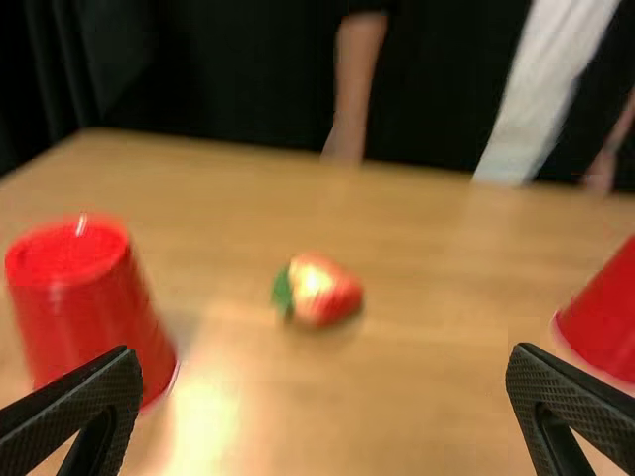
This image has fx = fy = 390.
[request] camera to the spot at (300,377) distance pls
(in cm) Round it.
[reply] 29 cm
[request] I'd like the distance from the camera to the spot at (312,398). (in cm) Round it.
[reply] 28 cm
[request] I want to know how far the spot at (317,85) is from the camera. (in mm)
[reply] 625 mm
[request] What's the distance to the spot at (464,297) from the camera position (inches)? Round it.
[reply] 15 in
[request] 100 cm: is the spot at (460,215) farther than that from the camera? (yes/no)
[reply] no
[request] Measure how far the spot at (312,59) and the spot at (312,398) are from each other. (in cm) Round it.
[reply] 51 cm
